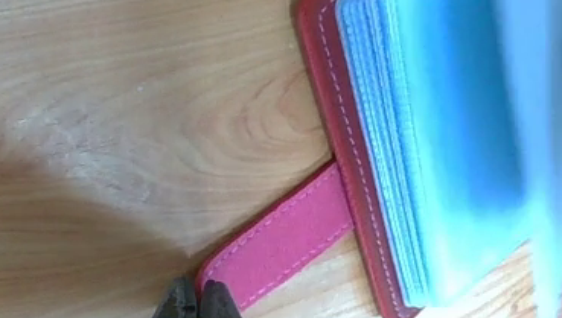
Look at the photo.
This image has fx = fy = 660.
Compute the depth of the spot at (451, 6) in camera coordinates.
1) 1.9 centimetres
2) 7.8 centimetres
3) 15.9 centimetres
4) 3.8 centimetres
3)
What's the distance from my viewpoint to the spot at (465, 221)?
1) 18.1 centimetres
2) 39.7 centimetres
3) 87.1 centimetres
1)
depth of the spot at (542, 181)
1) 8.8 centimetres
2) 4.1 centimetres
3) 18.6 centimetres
3)
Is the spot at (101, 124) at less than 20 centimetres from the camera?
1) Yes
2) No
1)
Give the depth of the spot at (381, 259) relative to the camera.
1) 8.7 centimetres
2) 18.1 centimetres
2)
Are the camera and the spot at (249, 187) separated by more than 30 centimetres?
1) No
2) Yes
1)
